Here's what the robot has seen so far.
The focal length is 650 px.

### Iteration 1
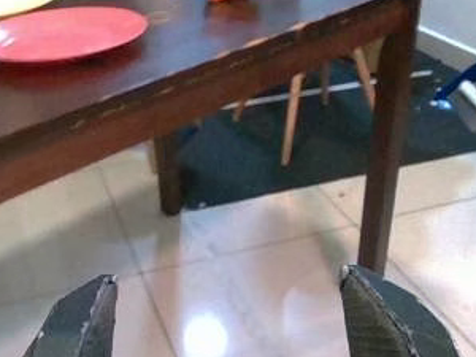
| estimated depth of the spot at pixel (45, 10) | 0.909 m. |

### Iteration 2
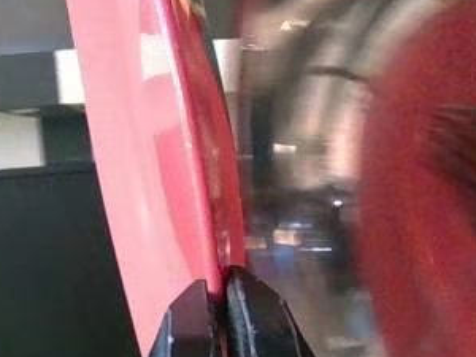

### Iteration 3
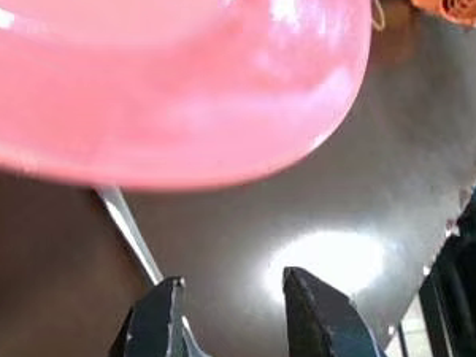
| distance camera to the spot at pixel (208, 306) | 0.213 m. |
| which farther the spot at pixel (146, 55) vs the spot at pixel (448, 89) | The spot at pixel (448, 89). |
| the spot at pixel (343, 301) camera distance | 0.095 m. |
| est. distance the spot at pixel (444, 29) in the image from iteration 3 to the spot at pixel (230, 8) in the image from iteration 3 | 0.374 m. |
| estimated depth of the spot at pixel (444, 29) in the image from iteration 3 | 0.525 m. |
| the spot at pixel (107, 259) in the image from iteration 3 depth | 0.184 m. |
